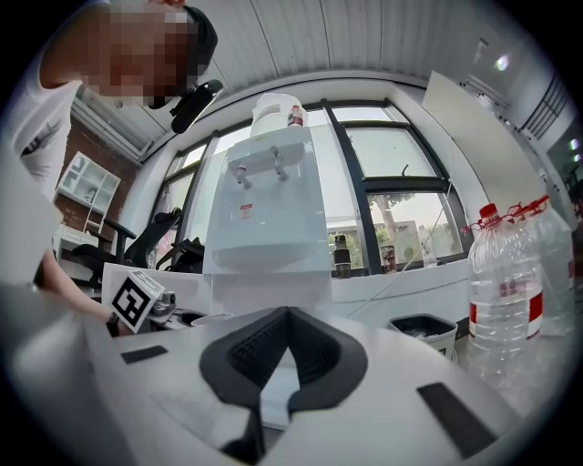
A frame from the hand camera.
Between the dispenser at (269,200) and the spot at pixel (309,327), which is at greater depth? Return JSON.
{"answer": "dispenser at (269,200)"}
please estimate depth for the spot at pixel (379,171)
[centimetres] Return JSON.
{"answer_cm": 95.0}
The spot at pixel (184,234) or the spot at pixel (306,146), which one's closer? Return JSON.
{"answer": "spot at pixel (306,146)"}
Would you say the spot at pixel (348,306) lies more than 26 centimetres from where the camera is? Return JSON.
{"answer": true}
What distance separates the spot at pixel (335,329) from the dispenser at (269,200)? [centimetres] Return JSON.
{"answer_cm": 32.1}
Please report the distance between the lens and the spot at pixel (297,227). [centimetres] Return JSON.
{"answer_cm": 29.3}
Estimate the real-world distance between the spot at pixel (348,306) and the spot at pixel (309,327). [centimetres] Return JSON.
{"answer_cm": 50.5}
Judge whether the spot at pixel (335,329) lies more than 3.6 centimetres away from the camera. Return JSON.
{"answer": true}
